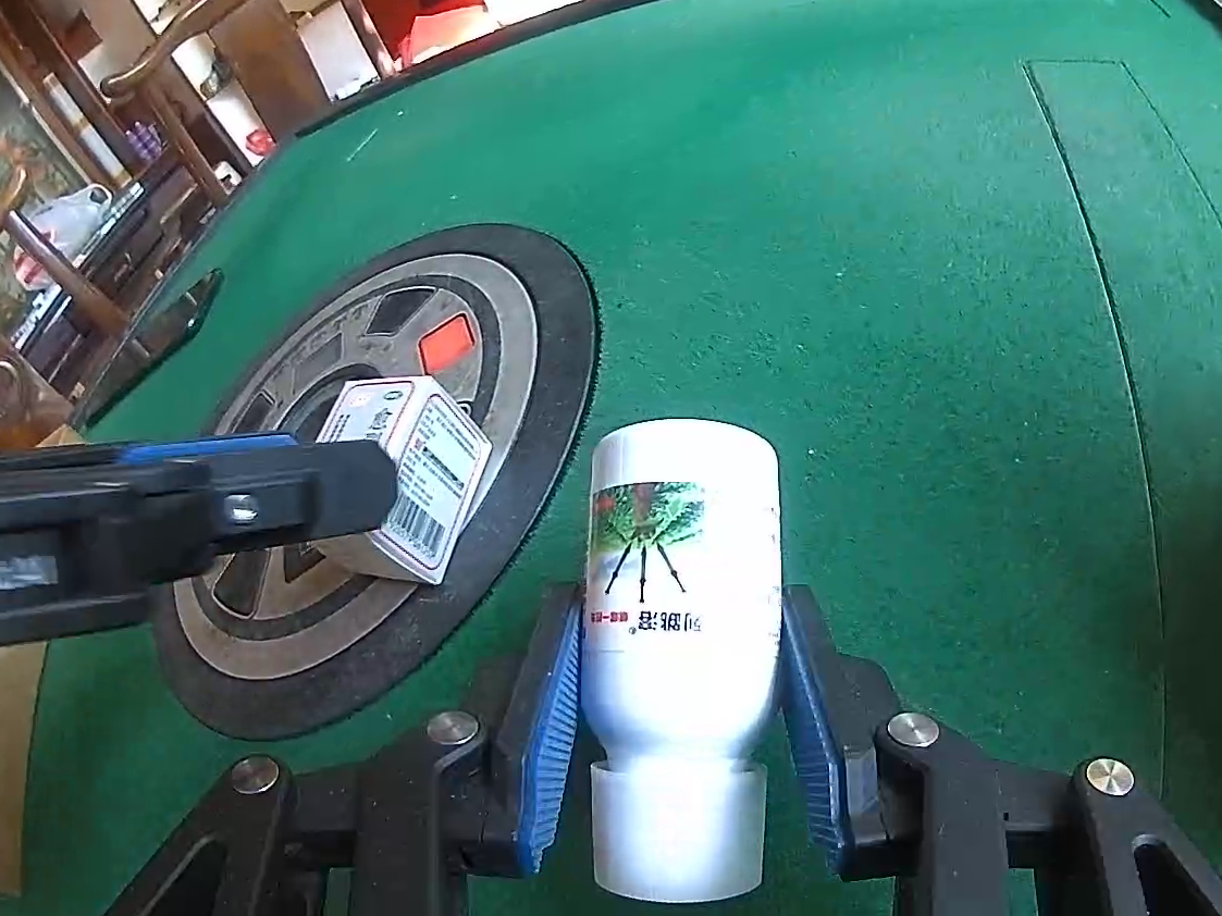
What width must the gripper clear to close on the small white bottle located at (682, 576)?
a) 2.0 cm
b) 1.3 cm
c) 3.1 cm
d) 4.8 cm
c
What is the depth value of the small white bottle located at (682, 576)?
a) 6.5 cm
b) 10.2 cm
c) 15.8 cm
b
